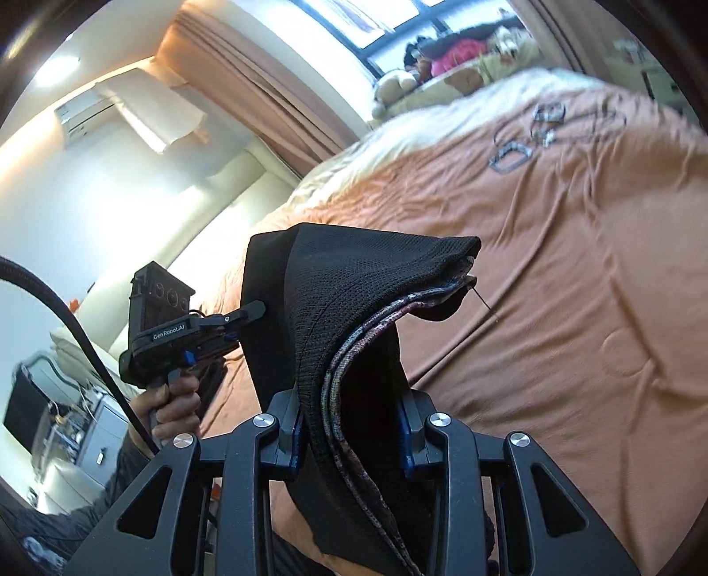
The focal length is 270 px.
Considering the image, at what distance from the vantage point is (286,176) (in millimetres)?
1628

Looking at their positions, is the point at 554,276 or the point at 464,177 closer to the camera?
the point at 554,276

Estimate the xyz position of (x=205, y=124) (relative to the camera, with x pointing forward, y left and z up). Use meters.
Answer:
(1.274, 0.861, 1.061)

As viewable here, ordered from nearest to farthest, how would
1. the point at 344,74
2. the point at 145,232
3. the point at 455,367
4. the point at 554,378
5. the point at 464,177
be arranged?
the point at 554,378 < the point at 455,367 < the point at 464,177 < the point at 145,232 < the point at 344,74

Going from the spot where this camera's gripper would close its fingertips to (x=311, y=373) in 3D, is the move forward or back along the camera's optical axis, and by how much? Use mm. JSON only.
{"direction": "back", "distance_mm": 38}

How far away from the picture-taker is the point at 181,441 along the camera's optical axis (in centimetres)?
6.7

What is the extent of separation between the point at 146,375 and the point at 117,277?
117.0 cm

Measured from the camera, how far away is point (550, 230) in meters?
0.282

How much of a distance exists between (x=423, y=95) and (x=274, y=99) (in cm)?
76.2

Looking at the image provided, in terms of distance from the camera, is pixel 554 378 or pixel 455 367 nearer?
pixel 554 378

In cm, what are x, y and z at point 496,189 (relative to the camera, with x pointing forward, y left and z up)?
(40.1, -24.3, 18.9)

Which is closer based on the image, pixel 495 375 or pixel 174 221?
pixel 495 375

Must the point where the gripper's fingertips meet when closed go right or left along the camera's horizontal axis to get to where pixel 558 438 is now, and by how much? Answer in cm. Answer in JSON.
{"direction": "right", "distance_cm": 16.3}

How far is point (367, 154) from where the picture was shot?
1020 millimetres

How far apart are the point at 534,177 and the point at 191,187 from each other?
1.470 m

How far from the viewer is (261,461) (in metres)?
0.070

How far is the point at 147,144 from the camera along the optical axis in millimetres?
1006

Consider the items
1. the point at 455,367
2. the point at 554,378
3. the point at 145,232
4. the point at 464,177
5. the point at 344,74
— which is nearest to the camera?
the point at 554,378

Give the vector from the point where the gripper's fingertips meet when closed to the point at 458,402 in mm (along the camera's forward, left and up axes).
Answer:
(117, -102, -59)

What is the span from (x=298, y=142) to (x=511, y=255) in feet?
4.863

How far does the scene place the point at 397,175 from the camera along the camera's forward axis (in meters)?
0.768

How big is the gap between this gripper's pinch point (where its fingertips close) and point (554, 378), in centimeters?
19.7

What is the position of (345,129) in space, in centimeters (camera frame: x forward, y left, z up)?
(139.9, 3.1, 98.9)

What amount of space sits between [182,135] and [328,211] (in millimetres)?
951

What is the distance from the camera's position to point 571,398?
17.5cm

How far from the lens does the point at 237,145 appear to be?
144.9 centimetres

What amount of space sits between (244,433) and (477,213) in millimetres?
439
